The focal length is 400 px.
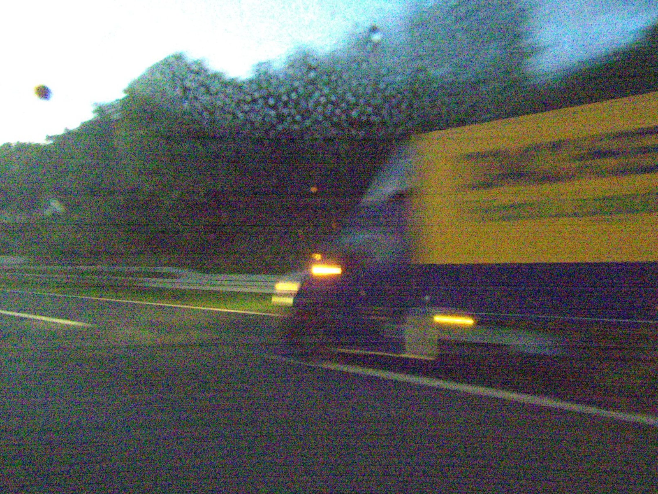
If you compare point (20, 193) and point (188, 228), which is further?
point (20, 193)

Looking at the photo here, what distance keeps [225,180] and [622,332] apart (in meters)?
20.0

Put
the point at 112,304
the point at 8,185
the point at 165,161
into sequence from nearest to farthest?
the point at 112,304 < the point at 165,161 < the point at 8,185

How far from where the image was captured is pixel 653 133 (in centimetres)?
369

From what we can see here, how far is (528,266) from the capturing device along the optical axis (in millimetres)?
4207

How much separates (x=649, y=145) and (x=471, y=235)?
1.82 meters

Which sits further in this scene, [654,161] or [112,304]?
[112,304]

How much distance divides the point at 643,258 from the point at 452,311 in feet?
6.24

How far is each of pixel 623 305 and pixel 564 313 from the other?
0.51m

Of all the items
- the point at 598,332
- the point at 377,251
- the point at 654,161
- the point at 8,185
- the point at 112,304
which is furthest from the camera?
the point at 8,185

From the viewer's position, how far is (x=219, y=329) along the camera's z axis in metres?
8.64

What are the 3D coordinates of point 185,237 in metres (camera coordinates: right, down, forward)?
(-8.56, -0.53, 24.59)

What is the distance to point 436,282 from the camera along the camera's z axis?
15.6 feet

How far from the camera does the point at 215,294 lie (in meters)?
14.1

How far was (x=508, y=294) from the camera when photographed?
4298 millimetres

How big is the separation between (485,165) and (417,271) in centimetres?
141

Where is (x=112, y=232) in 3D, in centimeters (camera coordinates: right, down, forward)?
(-1381, -88, 2651)

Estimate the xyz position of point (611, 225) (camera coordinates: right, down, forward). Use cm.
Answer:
(276, -20, 381)

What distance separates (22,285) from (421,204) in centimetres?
2509

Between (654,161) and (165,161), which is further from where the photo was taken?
(165,161)

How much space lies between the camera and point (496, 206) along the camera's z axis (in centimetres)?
441

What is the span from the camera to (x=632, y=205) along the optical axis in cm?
375

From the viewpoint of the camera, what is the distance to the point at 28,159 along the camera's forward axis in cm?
4313
